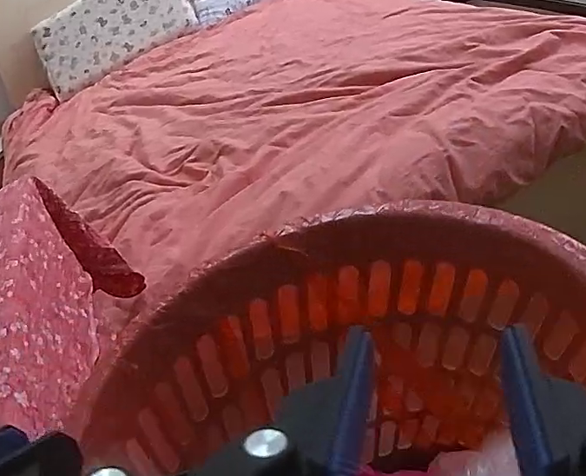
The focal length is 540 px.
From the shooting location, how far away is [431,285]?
0.29m

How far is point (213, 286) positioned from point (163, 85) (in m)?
1.48

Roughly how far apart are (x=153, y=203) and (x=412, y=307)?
68.5 cm

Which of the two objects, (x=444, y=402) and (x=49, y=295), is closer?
(x=444, y=402)

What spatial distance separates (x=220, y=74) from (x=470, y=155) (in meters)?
0.98

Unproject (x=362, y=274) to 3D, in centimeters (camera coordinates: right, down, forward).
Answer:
(3.9, 2.0, 30.1)

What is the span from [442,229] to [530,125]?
57.8cm

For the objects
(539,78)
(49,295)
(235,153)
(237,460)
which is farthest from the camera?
(235,153)

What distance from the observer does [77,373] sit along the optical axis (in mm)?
345

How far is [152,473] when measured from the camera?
263mm

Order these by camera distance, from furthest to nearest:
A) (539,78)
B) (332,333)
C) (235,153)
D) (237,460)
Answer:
(235,153) → (539,78) → (332,333) → (237,460)

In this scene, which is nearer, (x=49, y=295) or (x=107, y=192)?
(x=49, y=295)

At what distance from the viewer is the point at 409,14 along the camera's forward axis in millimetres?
1408

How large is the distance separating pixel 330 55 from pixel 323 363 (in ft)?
3.71

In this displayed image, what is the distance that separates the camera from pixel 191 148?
1.09m

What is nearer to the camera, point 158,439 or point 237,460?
point 237,460

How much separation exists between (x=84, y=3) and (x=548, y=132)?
195.8 centimetres

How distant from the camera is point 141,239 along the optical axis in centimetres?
81.4

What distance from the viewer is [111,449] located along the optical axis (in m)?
0.24

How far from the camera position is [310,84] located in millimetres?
1196

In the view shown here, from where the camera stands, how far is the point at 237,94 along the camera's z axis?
130.4cm

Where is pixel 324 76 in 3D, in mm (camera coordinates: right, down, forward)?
(63, -368, 1195)

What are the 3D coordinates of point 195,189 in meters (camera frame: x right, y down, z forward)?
(-0.176, -0.083, 0.944)
